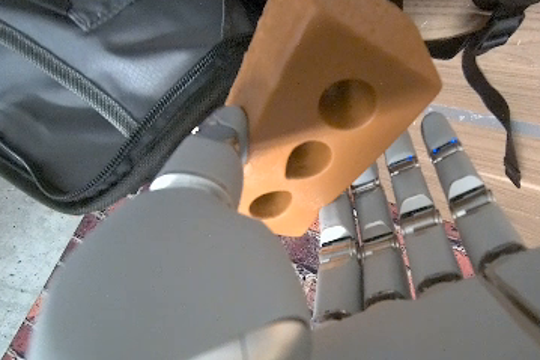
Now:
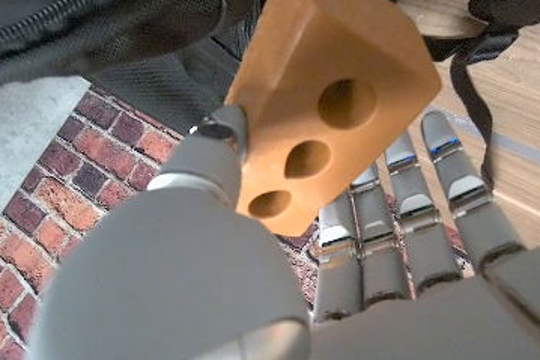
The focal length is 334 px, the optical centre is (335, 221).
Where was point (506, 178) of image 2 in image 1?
[530, 166]
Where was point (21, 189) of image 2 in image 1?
[60, 262]
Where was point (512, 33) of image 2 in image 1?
[518, 15]
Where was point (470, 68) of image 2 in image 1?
[479, 60]
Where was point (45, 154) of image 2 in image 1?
[81, 226]
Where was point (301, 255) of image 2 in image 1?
hidden
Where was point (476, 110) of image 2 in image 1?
[492, 101]
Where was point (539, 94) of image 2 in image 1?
out of view
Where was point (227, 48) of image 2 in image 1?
hidden
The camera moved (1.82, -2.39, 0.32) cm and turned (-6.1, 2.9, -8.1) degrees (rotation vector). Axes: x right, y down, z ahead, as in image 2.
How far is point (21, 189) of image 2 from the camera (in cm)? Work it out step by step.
Match in image 1: (60, 262)
Lens distortion: small
With the camera's turn undone = (60, 262) rotated by (6.1, -2.9, 8.1) degrees = (30, 185)
Parallax in x = 30 - 21 = 9 px, too small to triangulate
Depth ≈ 81.0 cm
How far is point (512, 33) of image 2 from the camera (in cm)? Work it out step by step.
Match in image 1: (518, 15)
Lens distortion: small, but non-square pixels can throw off triangulation
Depth ≈ 22.9 cm
